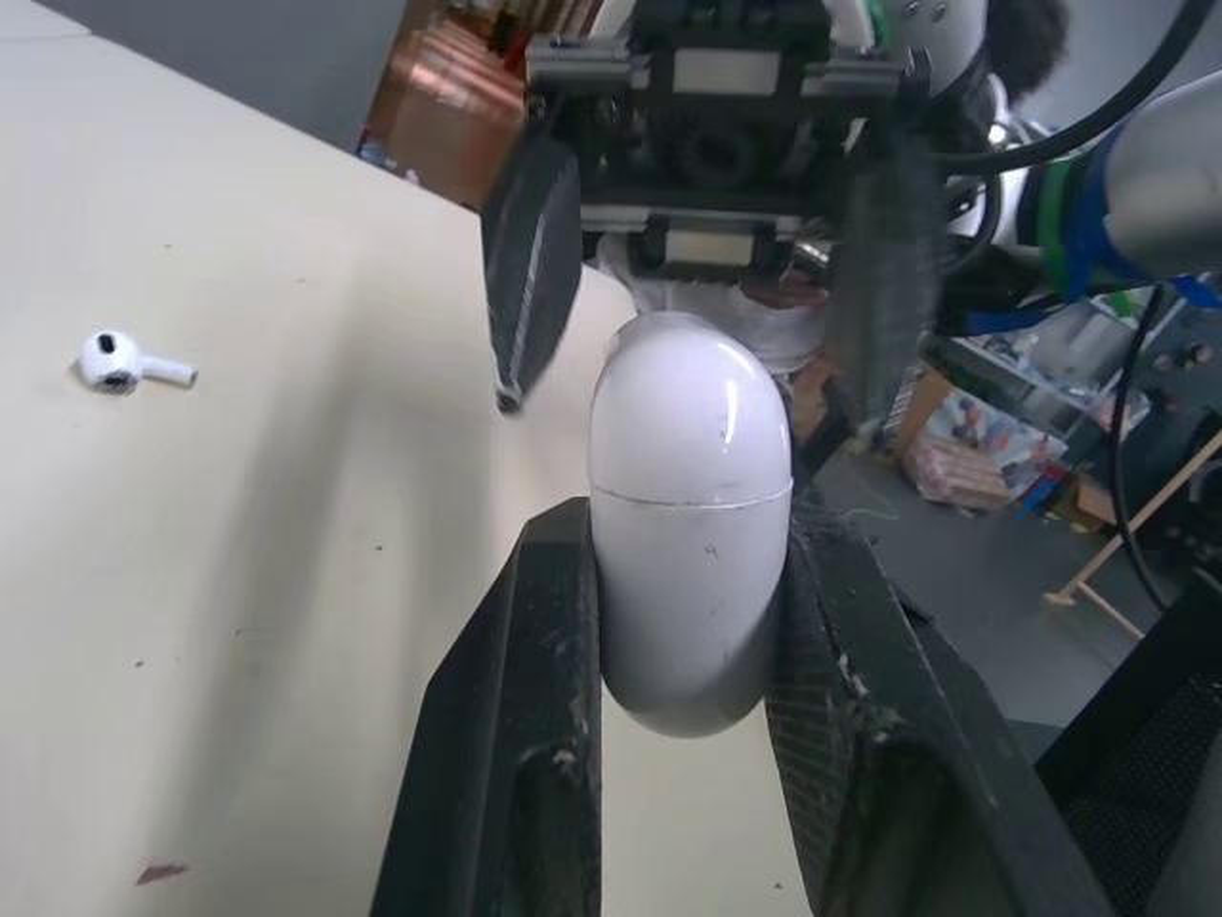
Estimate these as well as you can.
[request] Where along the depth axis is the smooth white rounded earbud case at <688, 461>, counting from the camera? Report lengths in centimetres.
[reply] 7.1
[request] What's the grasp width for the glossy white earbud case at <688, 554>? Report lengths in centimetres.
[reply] 1.9
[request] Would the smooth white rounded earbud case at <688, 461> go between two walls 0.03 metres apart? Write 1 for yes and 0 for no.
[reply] 1
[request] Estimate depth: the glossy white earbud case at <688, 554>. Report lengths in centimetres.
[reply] 7.1
